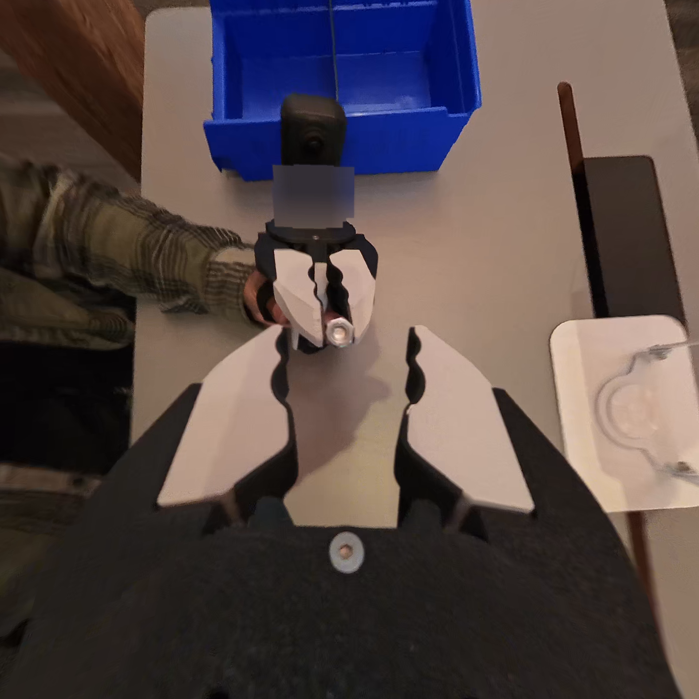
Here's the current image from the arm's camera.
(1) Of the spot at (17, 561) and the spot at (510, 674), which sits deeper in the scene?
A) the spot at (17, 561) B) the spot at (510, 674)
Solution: A
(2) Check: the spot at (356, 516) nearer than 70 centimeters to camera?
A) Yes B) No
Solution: A
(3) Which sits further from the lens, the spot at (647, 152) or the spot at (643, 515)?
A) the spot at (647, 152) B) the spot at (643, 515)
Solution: A
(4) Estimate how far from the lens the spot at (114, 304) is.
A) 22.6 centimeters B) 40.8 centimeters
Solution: B
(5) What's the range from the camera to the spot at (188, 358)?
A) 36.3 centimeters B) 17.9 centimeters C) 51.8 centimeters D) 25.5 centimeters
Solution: A
